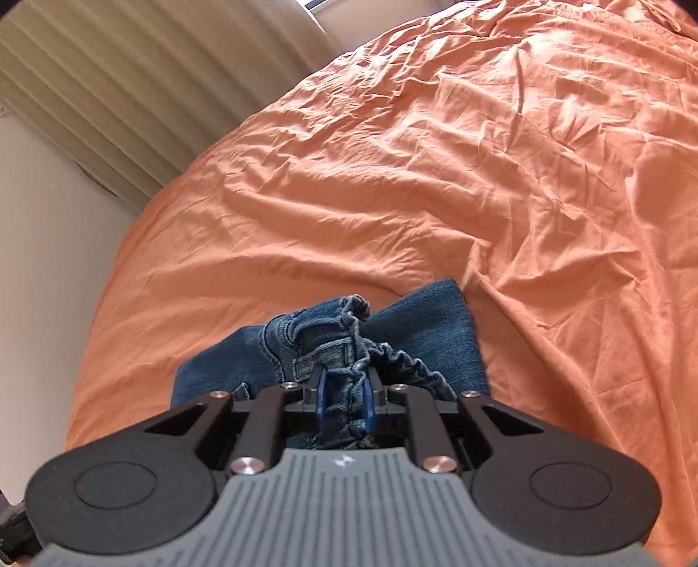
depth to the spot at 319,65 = 112.1 cm
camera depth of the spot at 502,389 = 18.7 cm
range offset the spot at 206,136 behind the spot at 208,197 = 65.2 cm
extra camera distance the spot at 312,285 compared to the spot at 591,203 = 12.3 cm
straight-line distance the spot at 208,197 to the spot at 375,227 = 49.4 cm
